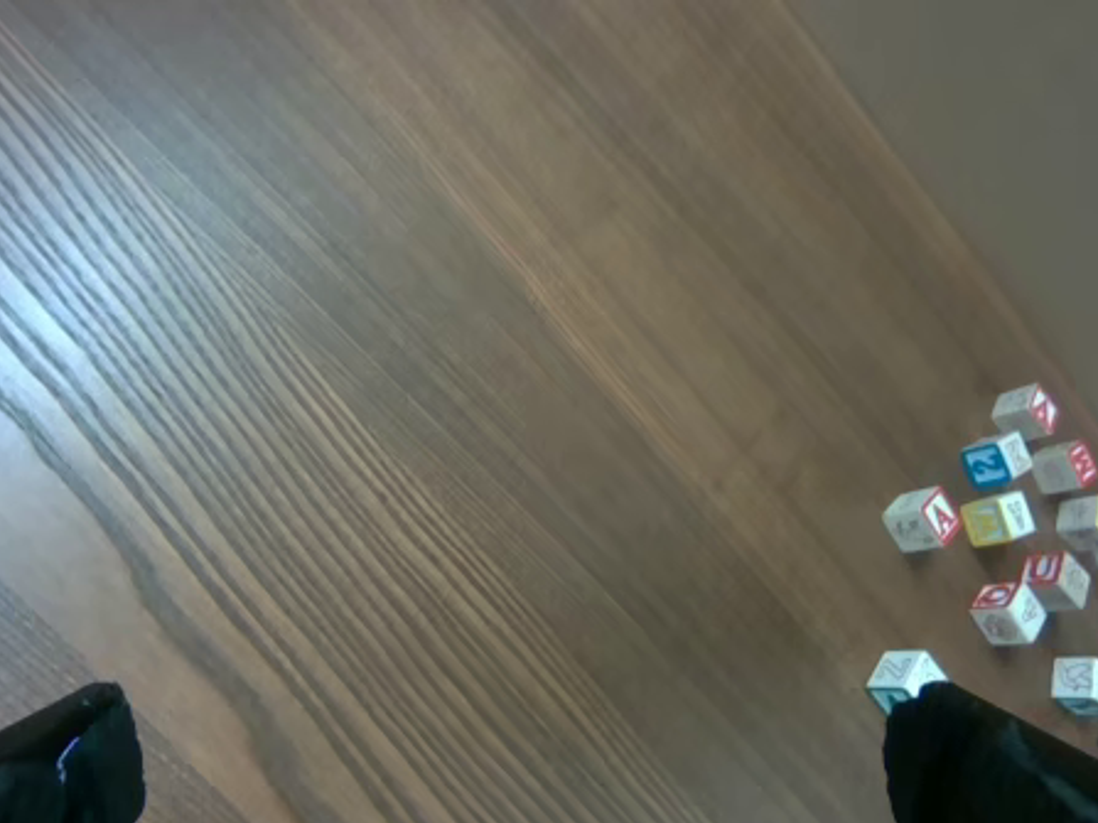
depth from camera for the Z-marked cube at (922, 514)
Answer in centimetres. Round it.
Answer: 50 centimetres.
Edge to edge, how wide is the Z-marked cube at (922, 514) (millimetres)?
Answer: 40 millimetres.
